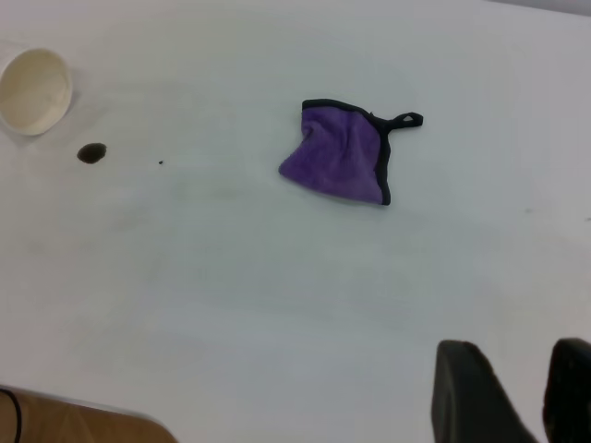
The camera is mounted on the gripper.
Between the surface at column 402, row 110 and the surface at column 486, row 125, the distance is 90 mm.
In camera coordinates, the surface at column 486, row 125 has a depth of 603 mm.
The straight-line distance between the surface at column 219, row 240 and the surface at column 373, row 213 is 151 mm.
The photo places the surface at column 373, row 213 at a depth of 544 mm.
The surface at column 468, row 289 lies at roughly 505 mm from the camera.
